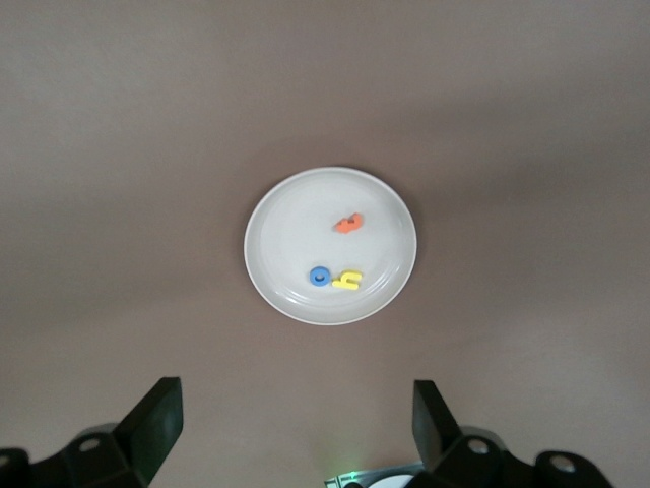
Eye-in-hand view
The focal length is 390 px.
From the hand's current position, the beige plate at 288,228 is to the left.
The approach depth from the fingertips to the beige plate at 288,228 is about thirty-one centimetres.
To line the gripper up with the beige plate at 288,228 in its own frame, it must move five centimetres up.
